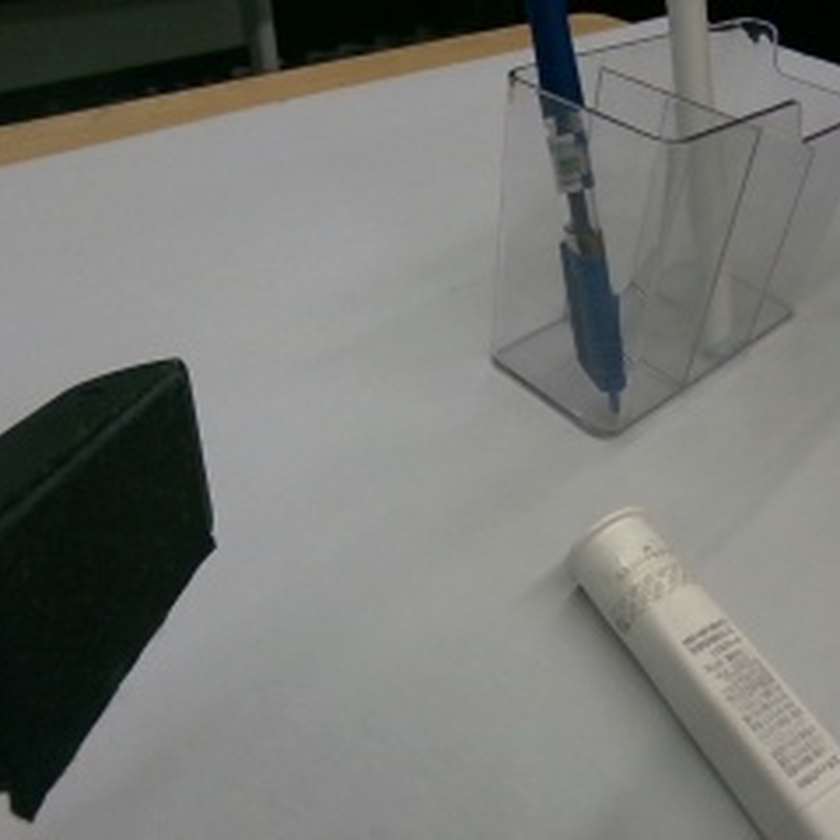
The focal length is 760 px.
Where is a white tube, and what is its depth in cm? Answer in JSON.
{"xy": [806, 796], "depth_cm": 15.3}
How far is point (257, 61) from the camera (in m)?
1.731
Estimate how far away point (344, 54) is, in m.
2.445
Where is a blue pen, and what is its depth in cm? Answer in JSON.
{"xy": [586, 267], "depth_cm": 22.3}
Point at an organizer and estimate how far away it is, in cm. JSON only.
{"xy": [715, 180], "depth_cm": 20.8}
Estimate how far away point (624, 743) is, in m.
0.179
